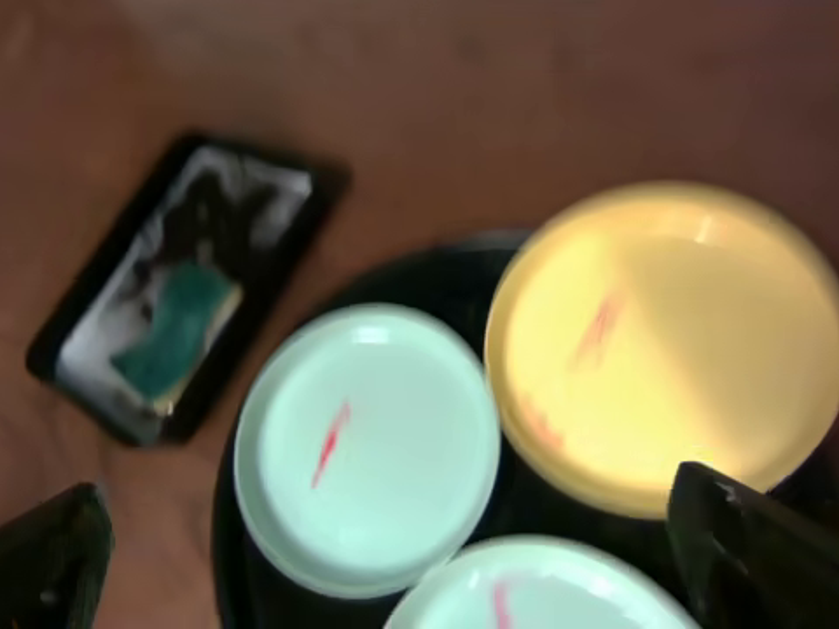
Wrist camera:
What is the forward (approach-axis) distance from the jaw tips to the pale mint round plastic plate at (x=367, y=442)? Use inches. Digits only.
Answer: 9.5
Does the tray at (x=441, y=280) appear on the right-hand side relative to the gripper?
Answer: yep
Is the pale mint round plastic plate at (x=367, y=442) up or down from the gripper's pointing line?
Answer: down
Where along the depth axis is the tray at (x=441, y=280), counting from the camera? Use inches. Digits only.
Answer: 16.2
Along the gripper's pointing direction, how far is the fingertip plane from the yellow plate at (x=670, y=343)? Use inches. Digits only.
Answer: 8.5
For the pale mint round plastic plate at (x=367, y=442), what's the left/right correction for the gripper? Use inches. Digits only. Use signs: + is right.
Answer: -0.2
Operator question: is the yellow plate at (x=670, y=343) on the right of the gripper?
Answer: yep
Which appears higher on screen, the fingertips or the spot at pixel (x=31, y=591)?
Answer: the fingertips
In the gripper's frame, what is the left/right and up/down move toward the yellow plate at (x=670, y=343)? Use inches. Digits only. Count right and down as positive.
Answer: 6.7, 3.1
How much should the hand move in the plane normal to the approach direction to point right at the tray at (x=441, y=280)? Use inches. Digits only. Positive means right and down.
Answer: 1.9, 3.1
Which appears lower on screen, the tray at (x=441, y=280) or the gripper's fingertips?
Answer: the gripper's fingertips
